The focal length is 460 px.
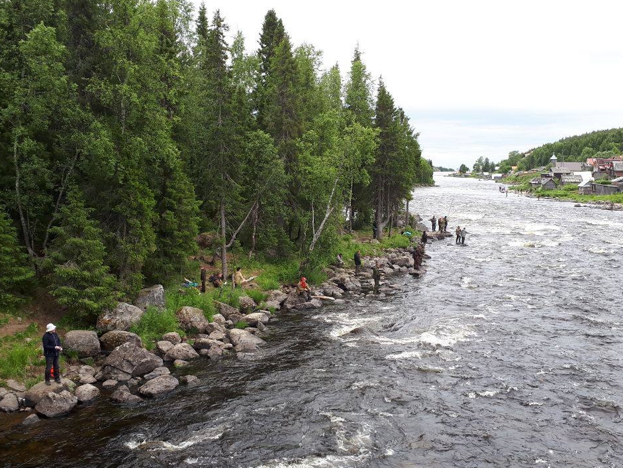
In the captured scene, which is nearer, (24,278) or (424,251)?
(24,278)

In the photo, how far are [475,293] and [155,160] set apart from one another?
2482 cm

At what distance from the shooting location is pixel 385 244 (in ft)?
174

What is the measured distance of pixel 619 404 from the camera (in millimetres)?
18025

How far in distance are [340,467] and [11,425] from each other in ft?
38.2

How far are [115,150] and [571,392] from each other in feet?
80.0

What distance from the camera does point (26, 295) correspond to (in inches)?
906

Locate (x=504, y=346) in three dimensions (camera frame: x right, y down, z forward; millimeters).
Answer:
(10151, 5918, 24287)

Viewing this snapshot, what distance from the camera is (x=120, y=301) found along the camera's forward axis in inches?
944

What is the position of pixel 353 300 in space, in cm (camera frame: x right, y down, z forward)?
(308, 496, 3416)

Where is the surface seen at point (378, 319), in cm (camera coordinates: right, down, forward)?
(420, 542, 2902)

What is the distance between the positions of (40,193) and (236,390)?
15566mm

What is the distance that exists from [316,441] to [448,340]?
40.4 feet

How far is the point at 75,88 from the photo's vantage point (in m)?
24.5

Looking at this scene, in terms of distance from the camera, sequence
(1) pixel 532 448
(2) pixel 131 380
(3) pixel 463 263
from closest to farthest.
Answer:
1. (1) pixel 532 448
2. (2) pixel 131 380
3. (3) pixel 463 263

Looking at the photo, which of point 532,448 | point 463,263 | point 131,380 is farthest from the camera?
point 463,263

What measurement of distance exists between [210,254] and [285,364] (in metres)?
17.2

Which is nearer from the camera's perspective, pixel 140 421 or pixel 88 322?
pixel 140 421

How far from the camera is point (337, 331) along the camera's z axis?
88.4ft

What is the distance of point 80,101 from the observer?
82.7ft

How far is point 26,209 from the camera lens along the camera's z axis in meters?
25.1

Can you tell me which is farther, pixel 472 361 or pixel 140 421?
pixel 472 361

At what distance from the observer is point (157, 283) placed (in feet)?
91.9
